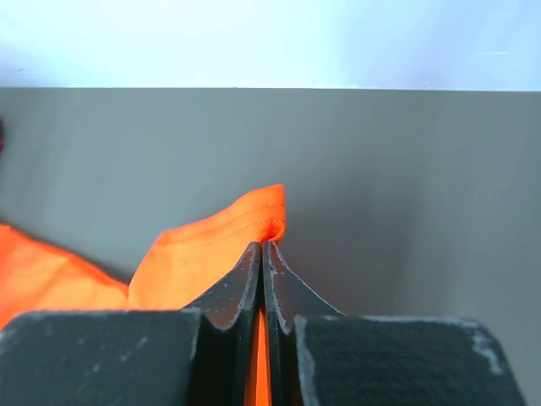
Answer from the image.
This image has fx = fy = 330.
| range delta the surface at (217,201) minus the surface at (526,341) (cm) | 10.7 |
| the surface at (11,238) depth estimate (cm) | 38.1 |
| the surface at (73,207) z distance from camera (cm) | 35.8 |
